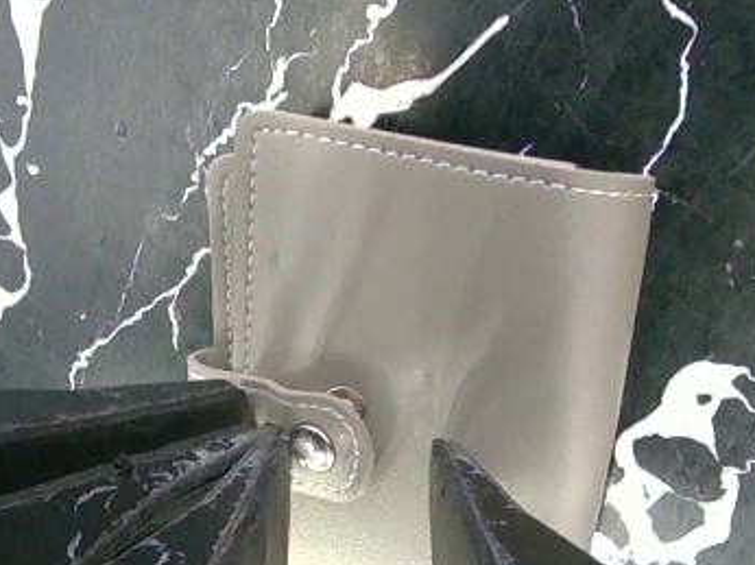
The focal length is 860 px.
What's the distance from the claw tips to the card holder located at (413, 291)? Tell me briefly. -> About 3.2 centimeters.
